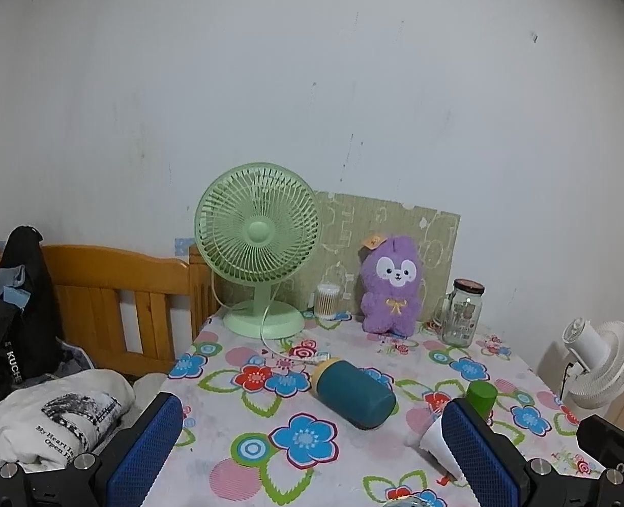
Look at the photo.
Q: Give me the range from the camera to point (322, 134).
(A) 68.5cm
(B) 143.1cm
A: (A)
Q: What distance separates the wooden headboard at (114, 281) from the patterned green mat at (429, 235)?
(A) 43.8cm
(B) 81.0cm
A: (B)
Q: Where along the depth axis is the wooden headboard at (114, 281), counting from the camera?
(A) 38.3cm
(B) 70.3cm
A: (B)
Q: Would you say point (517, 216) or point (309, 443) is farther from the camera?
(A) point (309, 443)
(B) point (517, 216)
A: (B)
